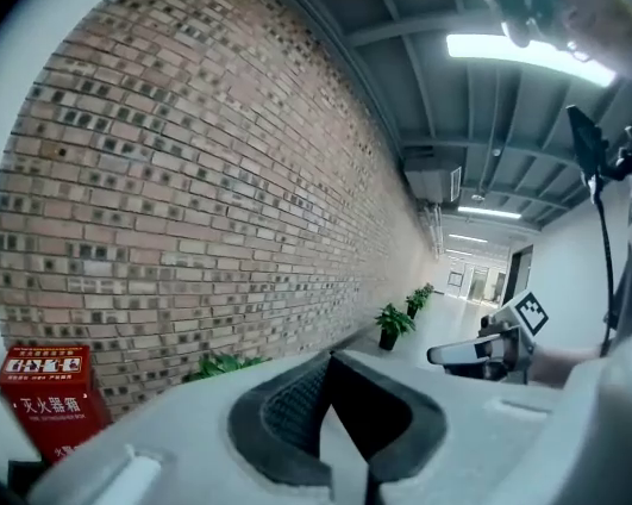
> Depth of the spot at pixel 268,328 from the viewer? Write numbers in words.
one hundred eight centimetres
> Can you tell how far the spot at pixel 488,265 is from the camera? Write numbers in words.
three hundred twenty-six centimetres
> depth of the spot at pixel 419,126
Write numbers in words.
one hundred eighty-nine centimetres
